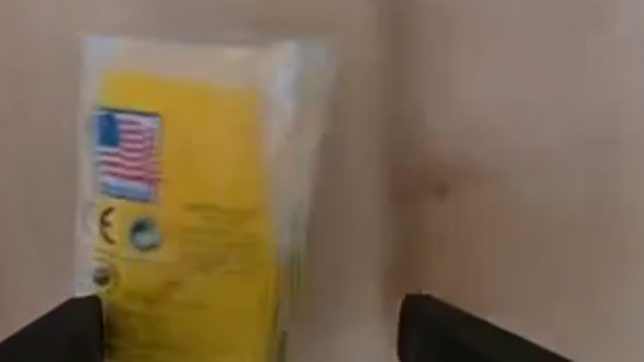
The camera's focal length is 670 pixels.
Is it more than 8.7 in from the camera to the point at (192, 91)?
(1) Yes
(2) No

2

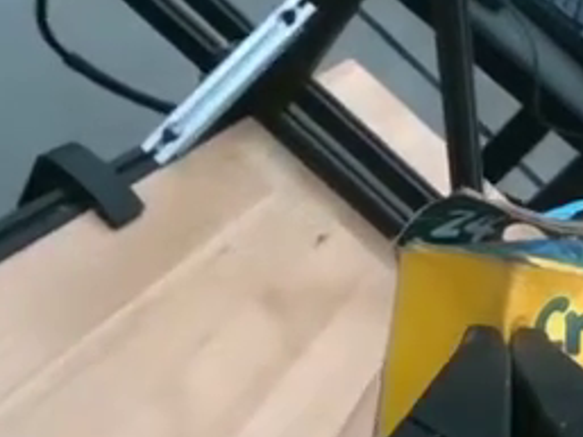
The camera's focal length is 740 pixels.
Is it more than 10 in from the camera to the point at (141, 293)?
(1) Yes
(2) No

1

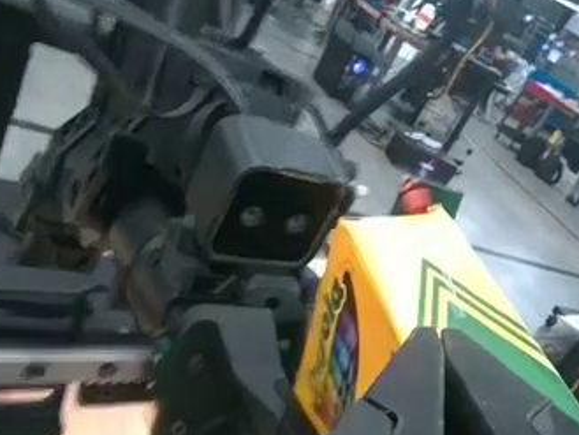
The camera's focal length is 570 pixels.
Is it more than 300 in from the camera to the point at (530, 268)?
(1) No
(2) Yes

1

